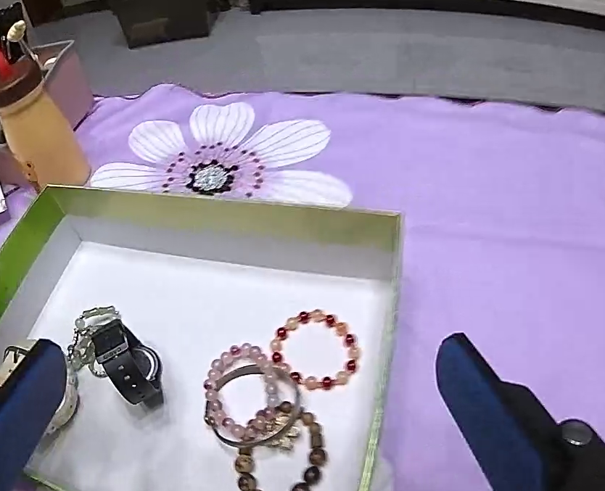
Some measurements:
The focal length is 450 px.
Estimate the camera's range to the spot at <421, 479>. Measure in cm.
Approx. 23.6 cm.
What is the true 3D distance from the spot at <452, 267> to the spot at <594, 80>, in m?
Approx. 1.470 m.
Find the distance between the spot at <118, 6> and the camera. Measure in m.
Approx. 1.501 m.
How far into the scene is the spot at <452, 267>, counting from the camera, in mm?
Approx. 329 mm.
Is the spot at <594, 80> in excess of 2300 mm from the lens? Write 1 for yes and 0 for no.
0
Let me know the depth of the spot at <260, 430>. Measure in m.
Approx. 0.256 m.
